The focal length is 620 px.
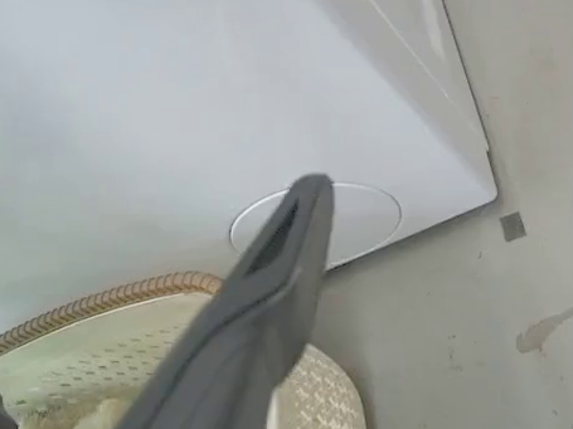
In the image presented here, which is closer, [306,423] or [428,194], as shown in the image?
[306,423]

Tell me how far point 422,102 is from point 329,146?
58 mm

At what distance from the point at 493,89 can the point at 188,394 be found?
1.575ft

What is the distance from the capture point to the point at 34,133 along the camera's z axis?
325 mm

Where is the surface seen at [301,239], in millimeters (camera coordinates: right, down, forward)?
(2, 4, 95)

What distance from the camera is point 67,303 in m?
0.47

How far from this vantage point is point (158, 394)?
77mm

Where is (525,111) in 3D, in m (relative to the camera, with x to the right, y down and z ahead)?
(0.191, -0.084, 0.472)

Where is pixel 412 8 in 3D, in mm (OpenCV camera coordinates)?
(86, -146, 419)

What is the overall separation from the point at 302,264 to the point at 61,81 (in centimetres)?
23.5

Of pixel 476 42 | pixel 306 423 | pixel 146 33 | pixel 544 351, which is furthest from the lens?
pixel 476 42

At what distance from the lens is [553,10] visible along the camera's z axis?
1.610ft

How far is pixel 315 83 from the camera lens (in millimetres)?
305

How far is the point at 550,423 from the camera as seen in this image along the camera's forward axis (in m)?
0.37

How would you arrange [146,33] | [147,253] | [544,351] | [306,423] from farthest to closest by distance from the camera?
1. [147,253]
2. [544,351]
3. [306,423]
4. [146,33]

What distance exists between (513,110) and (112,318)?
331mm

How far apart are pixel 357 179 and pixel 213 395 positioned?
1.025ft

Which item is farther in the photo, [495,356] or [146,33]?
[495,356]

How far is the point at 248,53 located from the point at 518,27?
326mm

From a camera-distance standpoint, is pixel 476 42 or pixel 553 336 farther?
pixel 476 42

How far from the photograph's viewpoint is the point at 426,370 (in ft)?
1.44

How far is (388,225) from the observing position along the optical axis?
434 millimetres

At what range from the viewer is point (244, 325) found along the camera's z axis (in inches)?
3.25
